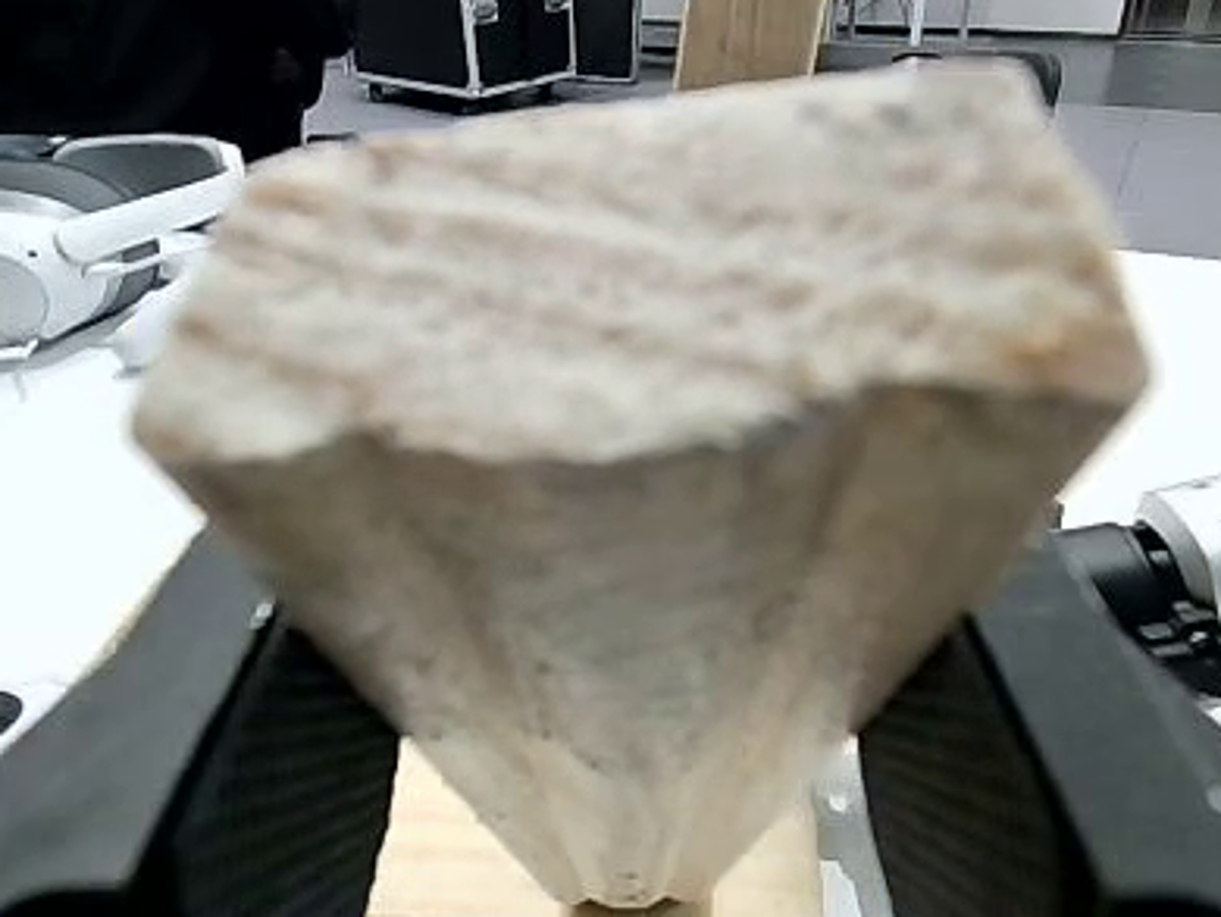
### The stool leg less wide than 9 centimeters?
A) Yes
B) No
A)

